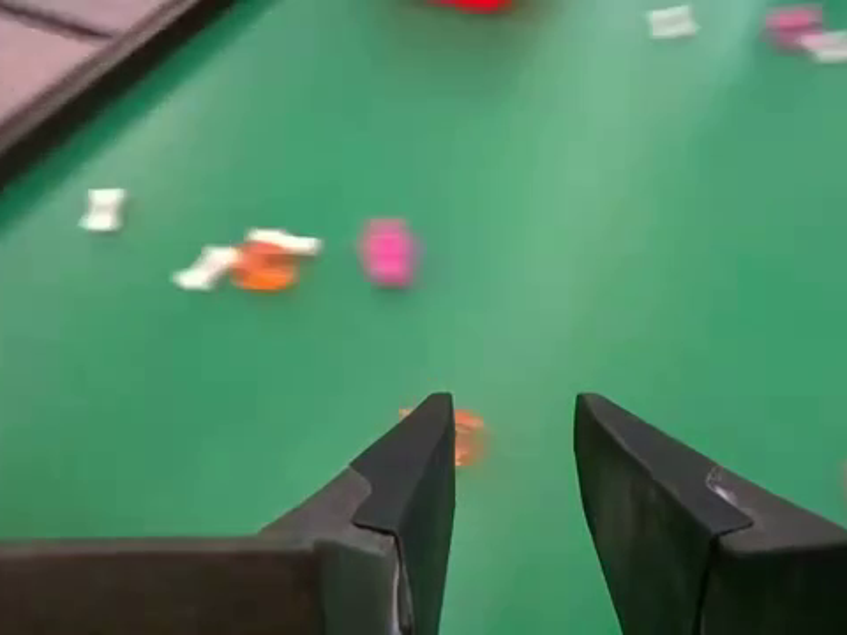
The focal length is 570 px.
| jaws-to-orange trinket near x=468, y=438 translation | Left: 0.8cm; down: 5.7cm; forward: 8.8cm. |
